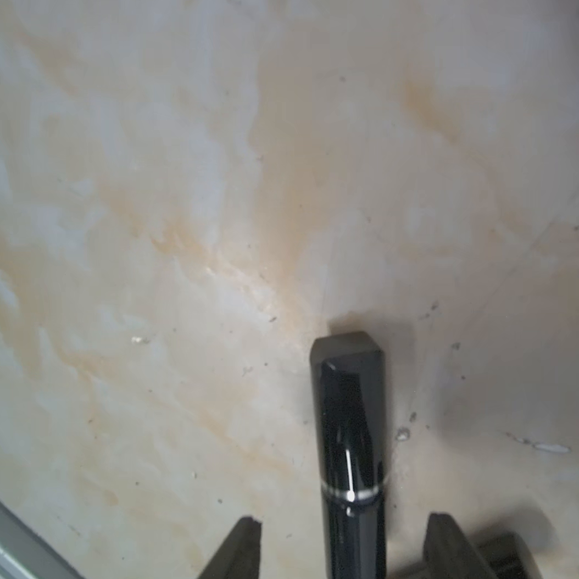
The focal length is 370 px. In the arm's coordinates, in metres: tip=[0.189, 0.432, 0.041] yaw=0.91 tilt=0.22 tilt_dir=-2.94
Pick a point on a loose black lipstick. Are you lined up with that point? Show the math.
Loose black lipstick: pixel (351, 458)
Going straight down, the gripper lands at: (348, 502)
Offset right in the picture: about 0.001 m
Offset up in the picture: about 0.013 m
Picture right, in the arm's axes = (cos(yaw), sin(yaw)) = (cos(0.91), sin(0.91)) = (0.614, 0.790)
Picture up, in the arm's axes = (-sin(yaw), cos(yaw)) = (-0.790, 0.614)
Move = offset right * picture right + offset up * picture up = 0.001 * (0.614, 0.790) + 0.013 * (-0.790, 0.614) = (-0.010, 0.009) m
Goal = tip + move = (0.189, 0.432) + (-0.010, 0.009) = (0.179, 0.441) m
Length of the move = sqrt((-0.010)^2 + 0.009^2) = 0.013 m
Lined up (within 0.02 m)? 0.013 < 0.02, so yes
